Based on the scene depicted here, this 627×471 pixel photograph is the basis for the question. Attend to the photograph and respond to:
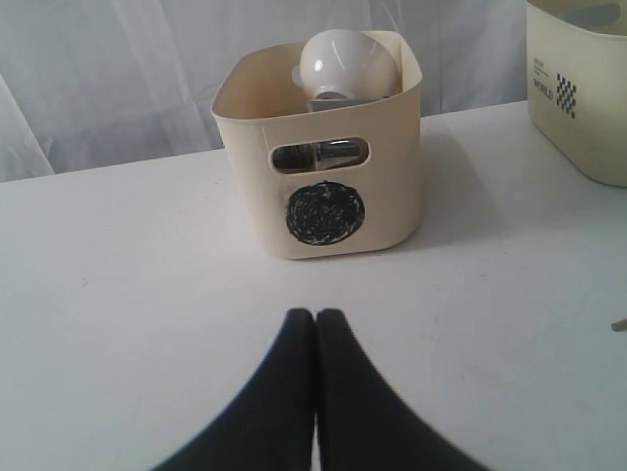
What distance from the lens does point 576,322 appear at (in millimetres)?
353

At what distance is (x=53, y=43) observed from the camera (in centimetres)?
71.7

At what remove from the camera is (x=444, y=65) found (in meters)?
0.73

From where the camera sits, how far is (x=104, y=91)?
0.75m

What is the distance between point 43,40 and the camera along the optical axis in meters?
0.71

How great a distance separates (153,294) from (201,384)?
129 millimetres

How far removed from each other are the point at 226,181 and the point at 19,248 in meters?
0.24

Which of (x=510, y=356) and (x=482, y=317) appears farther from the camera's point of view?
(x=482, y=317)

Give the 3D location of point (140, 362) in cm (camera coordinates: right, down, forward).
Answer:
(-13.0, 9.5, 38.5)

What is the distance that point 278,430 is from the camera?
2.81 inches

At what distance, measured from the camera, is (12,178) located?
0.83 m

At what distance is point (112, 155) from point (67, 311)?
0.42 meters

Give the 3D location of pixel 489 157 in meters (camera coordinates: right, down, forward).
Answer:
(0.201, -0.089, 0.578)

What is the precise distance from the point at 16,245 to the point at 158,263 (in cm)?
20.3

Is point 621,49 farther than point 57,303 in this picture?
No

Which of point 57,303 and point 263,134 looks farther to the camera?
point 57,303

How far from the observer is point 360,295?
411 millimetres

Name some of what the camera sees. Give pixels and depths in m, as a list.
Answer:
- circle bin (324, 208): 0.420 m
